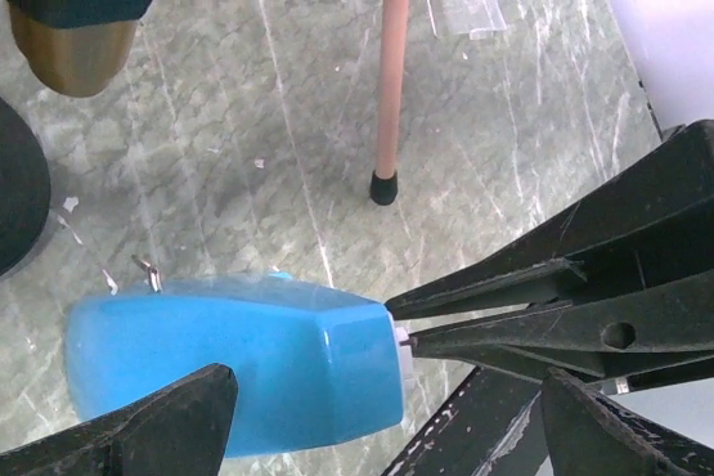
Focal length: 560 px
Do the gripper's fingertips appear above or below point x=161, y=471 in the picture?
Above
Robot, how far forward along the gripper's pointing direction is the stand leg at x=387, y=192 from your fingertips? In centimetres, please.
Approximately 23.7 centimeters
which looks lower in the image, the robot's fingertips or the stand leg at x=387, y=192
The robot's fingertips
